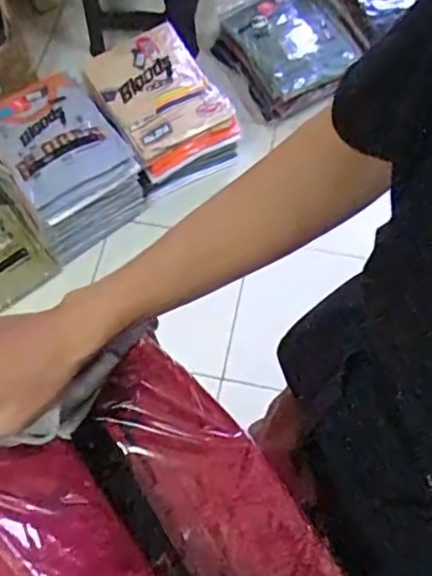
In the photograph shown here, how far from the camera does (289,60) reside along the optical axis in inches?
66.98

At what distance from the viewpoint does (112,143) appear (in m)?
1.50

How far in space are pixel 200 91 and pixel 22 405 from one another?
4.406ft

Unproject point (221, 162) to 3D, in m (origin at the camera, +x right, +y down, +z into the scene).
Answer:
(0.012, -0.348, 1.711)

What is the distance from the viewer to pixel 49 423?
1.378 ft

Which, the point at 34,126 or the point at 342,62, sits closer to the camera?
the point at 34,126

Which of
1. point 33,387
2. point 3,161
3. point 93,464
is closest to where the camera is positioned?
point 33,387

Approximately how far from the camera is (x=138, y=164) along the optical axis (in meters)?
1.49

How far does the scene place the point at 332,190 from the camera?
430 millimetres

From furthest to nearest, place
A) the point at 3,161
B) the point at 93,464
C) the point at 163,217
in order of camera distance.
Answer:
the point at 163,217, the point at 3,161, the point at 93,464

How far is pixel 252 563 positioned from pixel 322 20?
1.62m

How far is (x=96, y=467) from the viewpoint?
0.48 meters

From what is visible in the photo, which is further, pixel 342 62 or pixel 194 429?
pixel 342 62

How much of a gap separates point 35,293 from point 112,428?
47.17 inches

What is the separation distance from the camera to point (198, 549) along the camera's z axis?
18.12 inches

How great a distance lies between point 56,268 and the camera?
163.2 centimetres

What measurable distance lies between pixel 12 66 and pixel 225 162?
2.088ft

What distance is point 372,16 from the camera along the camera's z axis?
5.706ft

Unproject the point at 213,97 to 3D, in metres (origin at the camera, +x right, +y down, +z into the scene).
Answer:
(-0.009, -0.494, 1.602)

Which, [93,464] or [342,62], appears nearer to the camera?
[93,464]

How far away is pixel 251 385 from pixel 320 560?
1.03m

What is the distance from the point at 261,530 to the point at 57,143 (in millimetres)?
1246

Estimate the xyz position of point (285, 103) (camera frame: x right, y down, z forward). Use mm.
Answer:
(188, -508, 1709)
